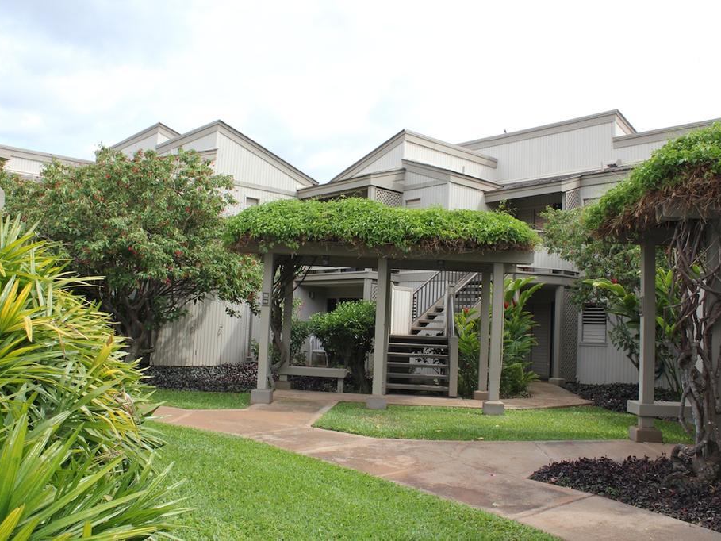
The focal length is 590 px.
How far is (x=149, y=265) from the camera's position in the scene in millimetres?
12021

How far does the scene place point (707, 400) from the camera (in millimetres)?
5881

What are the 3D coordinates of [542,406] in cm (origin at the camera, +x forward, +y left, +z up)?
(1174, -361, -270)

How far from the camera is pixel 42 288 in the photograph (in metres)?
3.49

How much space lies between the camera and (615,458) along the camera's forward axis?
6.95 metres

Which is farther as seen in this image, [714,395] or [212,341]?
[212,341]

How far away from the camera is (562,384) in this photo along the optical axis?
1569 centimetres

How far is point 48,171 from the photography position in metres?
13.1

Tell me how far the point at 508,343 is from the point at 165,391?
24.9 feet

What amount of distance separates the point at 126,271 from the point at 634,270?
11081 mm

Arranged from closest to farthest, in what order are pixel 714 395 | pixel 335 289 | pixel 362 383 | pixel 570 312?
pixel 714 395 < pixel 362 383 < pixel 570 312 < pixel 335 289

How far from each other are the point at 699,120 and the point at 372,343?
11.6 m

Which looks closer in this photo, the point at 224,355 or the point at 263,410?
the point at 263,410

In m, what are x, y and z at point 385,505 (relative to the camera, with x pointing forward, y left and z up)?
(4.85, -0.20, -1.93)

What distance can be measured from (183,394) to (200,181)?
189 inches

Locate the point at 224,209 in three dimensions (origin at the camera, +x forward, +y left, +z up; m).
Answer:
(14.04, 3.25, 1.44)

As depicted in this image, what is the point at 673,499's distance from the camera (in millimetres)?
5299

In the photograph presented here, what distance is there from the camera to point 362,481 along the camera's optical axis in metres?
5.54

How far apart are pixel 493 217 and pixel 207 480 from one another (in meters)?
6.69

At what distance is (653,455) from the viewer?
716 cm

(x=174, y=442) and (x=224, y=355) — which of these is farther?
(x=224, y=355)

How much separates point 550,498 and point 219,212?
407 inches

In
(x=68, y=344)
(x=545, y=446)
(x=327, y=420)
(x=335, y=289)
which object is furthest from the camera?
(x=335, y=289)
